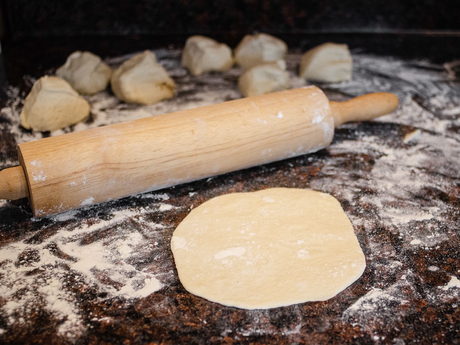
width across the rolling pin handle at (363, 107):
1.0 inches
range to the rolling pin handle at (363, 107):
22.1 inches
